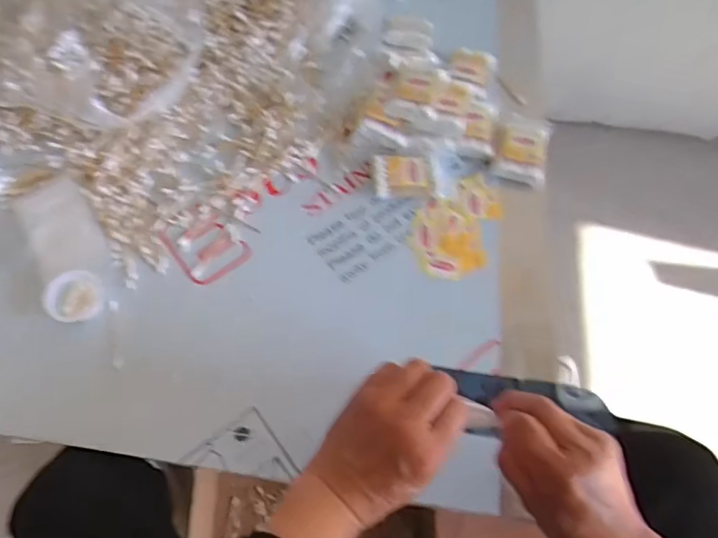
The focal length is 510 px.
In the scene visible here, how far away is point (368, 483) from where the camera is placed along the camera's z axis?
0.34 metres

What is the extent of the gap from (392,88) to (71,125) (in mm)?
376

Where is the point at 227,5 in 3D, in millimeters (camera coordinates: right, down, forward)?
(-171, -344, 656)

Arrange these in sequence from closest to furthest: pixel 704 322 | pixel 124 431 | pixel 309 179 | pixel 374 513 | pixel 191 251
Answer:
pixel 374 513, pixel 124 431, pixel 191 251, pixel 309 179, pixel 704 322

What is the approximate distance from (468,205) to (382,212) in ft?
0.33

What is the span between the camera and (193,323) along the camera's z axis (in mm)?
521

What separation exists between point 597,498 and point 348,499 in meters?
0.16

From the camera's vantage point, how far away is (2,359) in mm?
475

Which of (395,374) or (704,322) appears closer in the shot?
(395,374)

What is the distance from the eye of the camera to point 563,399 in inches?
19.93

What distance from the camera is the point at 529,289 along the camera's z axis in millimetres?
565

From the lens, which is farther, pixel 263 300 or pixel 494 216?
pixel 494 216

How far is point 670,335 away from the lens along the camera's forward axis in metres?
1.26

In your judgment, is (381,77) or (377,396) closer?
(377,396)

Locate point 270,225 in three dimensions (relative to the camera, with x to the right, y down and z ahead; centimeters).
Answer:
(-9.9, -4.9, 56.4)

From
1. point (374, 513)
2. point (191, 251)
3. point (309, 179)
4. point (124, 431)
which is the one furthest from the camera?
point (309, 179)

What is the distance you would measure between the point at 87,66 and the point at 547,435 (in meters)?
0.61

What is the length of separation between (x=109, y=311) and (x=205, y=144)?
0.23m

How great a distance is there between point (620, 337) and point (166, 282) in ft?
4.24

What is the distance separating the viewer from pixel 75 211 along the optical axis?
1.782ft

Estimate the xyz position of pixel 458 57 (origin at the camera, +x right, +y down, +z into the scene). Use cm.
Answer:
(12.7, -27.5, 68.3)

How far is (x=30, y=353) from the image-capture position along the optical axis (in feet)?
1.57

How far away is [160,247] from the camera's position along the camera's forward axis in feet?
1.77
